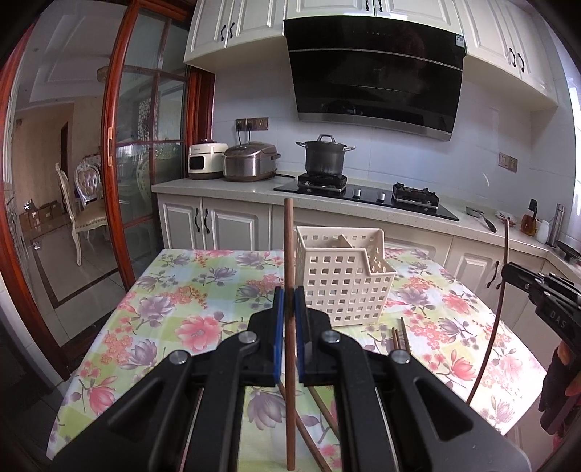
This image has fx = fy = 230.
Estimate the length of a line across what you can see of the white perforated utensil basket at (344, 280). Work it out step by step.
Real span ≈ 16.3 cm
Edge pixels: (345, 227), (345, 325)
Span in pixels = 325 − 227 = 98 px
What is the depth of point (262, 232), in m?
0.983
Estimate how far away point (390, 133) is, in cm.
112.6
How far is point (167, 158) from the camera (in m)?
1.369
